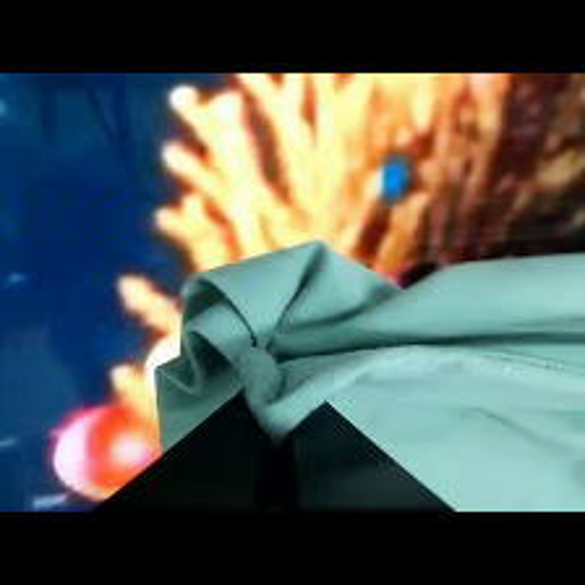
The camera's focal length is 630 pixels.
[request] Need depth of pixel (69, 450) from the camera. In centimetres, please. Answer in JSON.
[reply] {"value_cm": 20}
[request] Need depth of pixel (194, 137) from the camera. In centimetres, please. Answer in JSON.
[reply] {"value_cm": 17}
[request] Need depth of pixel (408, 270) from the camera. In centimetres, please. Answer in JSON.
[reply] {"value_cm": 20}
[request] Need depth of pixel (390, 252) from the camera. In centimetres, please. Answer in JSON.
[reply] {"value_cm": 20}
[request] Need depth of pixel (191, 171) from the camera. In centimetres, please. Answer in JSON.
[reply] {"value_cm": 17}
